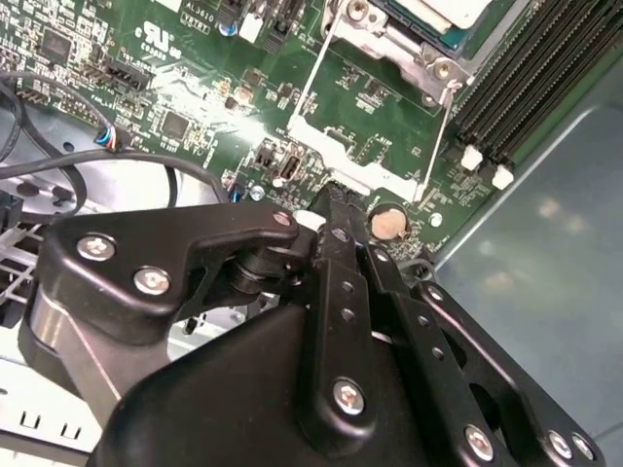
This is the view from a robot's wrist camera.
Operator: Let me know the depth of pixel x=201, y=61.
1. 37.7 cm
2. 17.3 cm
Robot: 2
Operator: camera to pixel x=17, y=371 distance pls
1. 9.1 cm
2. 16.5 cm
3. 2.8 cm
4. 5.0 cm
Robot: 2
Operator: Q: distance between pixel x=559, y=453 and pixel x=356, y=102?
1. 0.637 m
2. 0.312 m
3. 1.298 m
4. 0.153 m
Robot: 4
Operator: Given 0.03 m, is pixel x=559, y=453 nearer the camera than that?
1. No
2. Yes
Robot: 1
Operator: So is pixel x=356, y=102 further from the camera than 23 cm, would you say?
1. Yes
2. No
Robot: 2
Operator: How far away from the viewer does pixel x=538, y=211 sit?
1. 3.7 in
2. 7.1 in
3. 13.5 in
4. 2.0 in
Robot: 2
